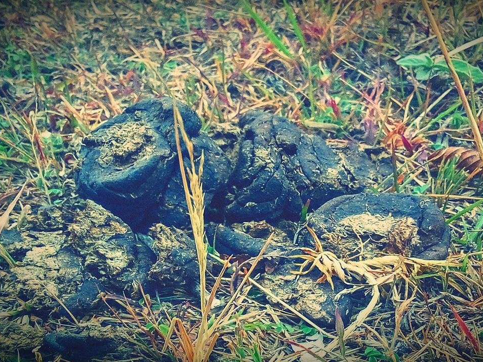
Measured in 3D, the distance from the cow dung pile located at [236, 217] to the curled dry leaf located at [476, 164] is 6.8 inches.
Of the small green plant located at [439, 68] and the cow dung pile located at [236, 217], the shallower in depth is the cow dung pile.
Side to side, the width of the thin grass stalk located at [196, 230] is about 0.2 inches.
